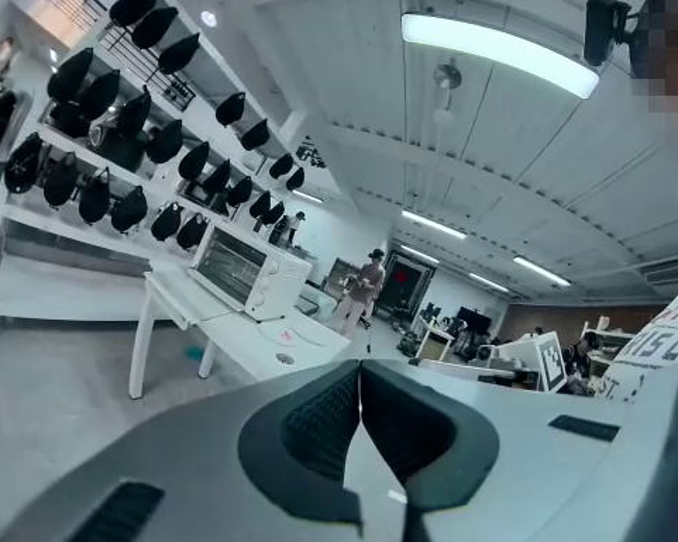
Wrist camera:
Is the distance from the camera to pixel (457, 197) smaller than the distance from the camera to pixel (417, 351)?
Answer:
Yes
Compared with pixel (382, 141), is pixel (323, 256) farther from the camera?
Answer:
Yes
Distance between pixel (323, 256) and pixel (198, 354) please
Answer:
As the crow flies, pixel (323, 256) to pixel (198, 354) is 12.8 feet.
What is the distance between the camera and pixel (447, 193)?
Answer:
The range from the camera to pixel (447, 193) is 9.7 feet.
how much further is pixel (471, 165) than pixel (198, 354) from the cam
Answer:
The difference in camera distance, pixel (471, 165) minus pixel (198, 354), is 2.1 feet.
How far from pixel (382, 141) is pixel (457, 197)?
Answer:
Measured point to point, pixel (457, 197) and pixel (382, 141) are 4.9 feet apart.
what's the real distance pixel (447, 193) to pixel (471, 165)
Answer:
The 3D distance between pixel (447, 193) and pixel (471, 165) comes to 2.9 feet.
